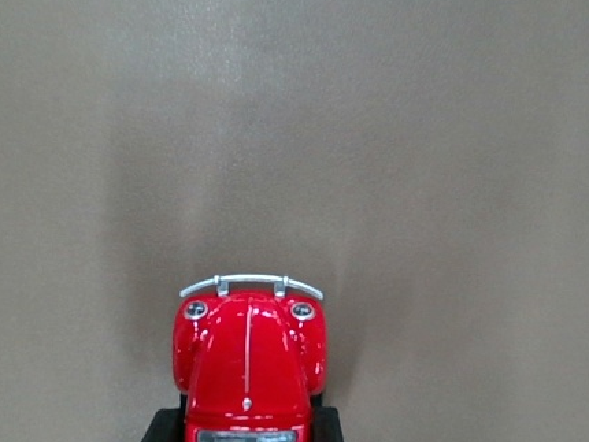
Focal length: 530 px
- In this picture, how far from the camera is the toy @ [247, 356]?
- 0.135 m from the camera.
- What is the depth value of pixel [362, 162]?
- Roughly 0.166 m from the viewpoint.
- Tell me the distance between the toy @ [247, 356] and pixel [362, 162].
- ~0.070 m
